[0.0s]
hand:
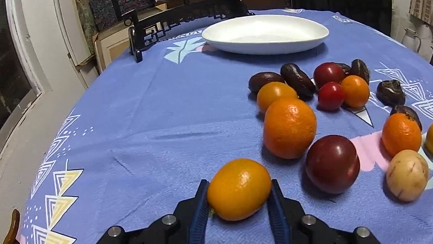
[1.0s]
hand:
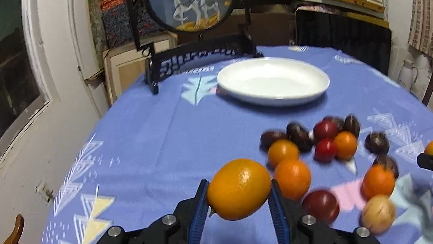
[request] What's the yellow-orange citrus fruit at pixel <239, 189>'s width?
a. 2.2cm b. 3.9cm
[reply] b.
